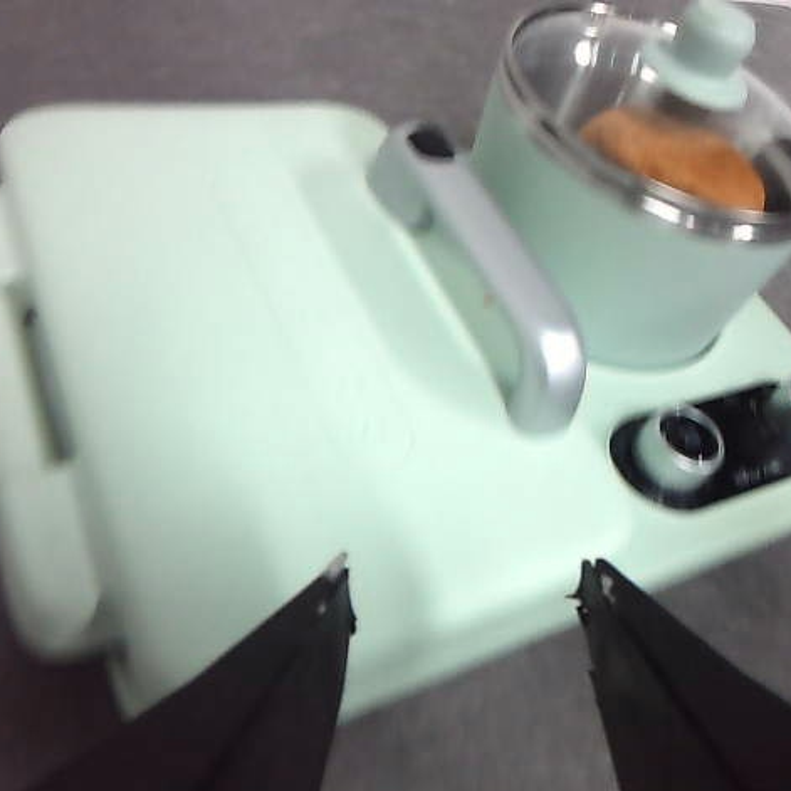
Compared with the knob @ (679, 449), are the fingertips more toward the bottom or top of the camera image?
bottom

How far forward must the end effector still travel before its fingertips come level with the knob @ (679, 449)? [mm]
176 mm

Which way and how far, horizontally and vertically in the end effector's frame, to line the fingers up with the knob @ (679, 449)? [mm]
right 83 mm / down 53 mm

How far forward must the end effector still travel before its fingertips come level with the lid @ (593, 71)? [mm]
306 mm

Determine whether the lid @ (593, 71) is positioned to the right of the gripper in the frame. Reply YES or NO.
YES

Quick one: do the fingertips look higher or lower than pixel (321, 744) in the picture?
higher

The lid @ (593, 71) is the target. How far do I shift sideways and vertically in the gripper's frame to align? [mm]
right 60 mm / up 93 mm

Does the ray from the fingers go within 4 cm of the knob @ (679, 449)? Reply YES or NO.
NO

